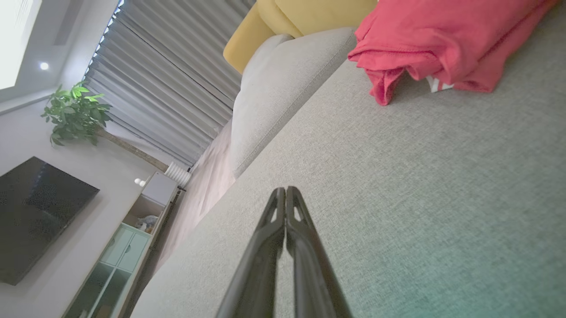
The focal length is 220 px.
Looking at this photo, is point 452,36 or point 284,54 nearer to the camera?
point 452,36

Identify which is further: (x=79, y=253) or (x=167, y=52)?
(x=167, y=52)

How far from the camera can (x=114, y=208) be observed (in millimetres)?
2511

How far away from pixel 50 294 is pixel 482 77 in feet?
8.889

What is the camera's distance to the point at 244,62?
2.549m

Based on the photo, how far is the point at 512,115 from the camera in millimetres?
122

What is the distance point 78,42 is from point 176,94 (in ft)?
4.544

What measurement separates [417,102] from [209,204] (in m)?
1.895

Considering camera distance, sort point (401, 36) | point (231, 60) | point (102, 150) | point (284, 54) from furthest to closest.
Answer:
point (102, 150) → point (231, 60) → point (284, 54) → point (401, 36)

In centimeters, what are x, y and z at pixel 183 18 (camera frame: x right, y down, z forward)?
(-135.2, -213.7, 286.7)

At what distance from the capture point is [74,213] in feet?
6.888

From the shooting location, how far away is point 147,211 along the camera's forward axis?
2.637m

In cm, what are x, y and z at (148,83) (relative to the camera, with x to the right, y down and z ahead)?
(-203.6, -140.7, 324.1)

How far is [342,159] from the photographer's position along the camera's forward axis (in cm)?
20.8

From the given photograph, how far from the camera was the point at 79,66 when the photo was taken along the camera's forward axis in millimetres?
2979

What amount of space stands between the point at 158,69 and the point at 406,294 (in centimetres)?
394.4

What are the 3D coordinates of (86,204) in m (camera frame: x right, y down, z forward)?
(-2.097, 0.299, 2.252)

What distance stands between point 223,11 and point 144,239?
9.863 ft

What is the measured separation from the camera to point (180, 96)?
133.19 inches

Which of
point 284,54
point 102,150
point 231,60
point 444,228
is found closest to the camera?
point 444,228

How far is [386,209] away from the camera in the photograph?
0.150 m

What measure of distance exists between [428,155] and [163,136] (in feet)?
13.738

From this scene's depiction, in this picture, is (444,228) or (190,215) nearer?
(444,228)
